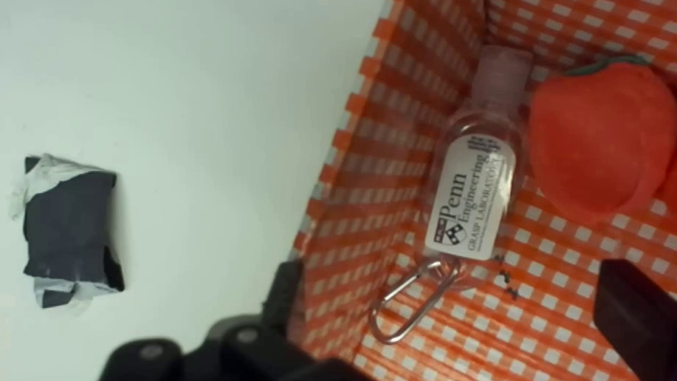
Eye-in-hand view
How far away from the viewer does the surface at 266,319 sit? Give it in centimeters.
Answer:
~12.2 centimetres
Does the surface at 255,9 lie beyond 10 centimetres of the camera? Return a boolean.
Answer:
True
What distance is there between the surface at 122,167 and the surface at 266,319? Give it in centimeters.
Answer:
~17.9 centimetres
